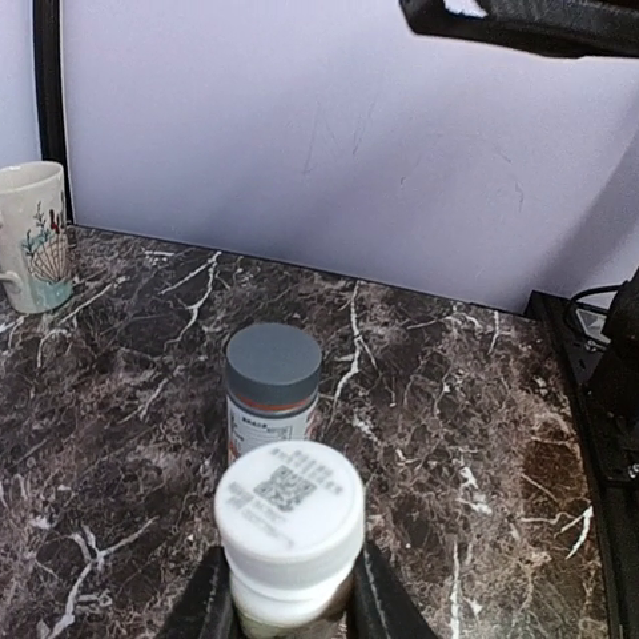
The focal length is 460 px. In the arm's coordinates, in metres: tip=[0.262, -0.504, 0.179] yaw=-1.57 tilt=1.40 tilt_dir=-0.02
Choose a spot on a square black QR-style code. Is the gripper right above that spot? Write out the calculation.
Square black QR-style code: at (284, 489)
Going straight down, the gripper lands at: (293, 564)
Error right in the picture ≈ -0.005 m
Error up in the picture ≈ -0.001 m
Picture right, in the arm's axes = (cos(yaw), sin(yaw)) = (cos(-1.57), sin(-1.57)) = (0.001, -1.000)
Picture up, in the arm's axes = (-sin(yaw), cos(yaw)) = (1.000, 0.001)
Move = error right × picture right + error up × picture up = -0.005 × (0.001, -1.000) + (-0.001) × (1.000, 0.001) = (-0.001, 0.005) m
Goal = tip + move = (0.262, -0.504) + (-0.001, 0.005) = (0.261, -0.499) m
Distance to move = √((-0.001)² + 0.005²) = 0.005 m
Lined up (within 0.02 m)? 0.005 < 0.02, so yes
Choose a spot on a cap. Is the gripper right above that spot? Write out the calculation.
Cap: at (272, 358)
Going straight down, the gripper lands at: (293, 564)
Error right in the picture ≈ -0.005 m
Error up in the picture ≈ 0.139 m
Picture right, in the arm's axes = (cos(yaw), sin(yaw)) = (cos(-1.57), sin(-1.57)) = (0.001, -1.000)
Picture up, in the arm's axes = (-sin(yaw), cos(yaw)) = (1.000, 0.001)
Move = error right × picture right + error up × picture up = -0.005 × (0.001, -1.000) + 0.139 × (1.000, 0.001) = (0.139, 0.005) m
Goal = tip + move = (0.262, -0.504) + (0.139, 0.005) = (0.401, -0.499) m
Distance to move = √(0.139² + 0.005²) = 0.139 m
Lined up (within 0.02 m)? 0.139 ≥ 0.02, so no
